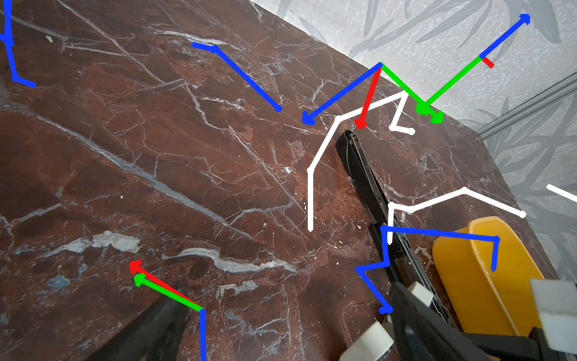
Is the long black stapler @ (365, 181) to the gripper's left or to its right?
right
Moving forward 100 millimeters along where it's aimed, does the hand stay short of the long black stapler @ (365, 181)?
yes
